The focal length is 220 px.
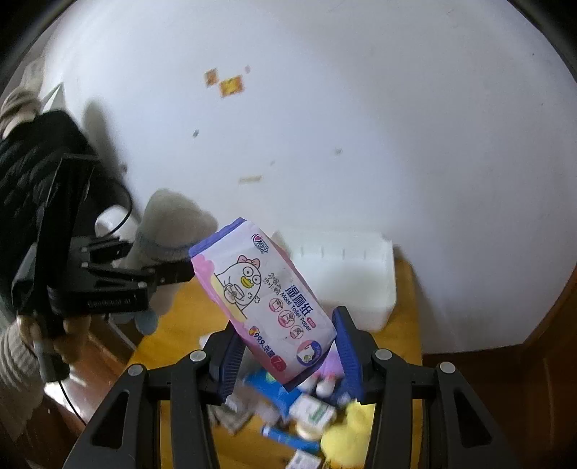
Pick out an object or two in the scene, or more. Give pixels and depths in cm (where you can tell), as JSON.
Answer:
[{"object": "plush toy", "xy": [173, 224]}, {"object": "yellow plush duck", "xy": [346, 438]}, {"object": "blue tube", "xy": [287, 438], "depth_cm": 23.7}, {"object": "white bin", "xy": [346, 274], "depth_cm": 51.9}]

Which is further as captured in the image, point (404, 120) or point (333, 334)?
point (404, 120)

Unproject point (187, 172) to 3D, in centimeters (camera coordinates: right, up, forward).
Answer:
(-28.5, 20.9, 54.7)

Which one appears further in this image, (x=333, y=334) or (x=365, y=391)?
(x=333, y=334)

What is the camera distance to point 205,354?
0.074m

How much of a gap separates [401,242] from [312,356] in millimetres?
499

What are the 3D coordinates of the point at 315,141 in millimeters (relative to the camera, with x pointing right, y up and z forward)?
(54, 225, 427)

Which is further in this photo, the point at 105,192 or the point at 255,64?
the point at 105,192

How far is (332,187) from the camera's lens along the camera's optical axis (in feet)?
1.567

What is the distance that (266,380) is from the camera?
298mm

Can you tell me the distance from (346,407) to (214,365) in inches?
11.28

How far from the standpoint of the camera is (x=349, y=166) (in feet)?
1.442

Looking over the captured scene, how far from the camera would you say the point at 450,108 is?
0.954 feet

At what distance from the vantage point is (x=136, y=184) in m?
0.616

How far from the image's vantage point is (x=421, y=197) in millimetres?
428

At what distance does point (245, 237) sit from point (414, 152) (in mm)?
439

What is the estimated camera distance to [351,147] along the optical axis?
0.414 m

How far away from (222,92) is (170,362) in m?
0.603
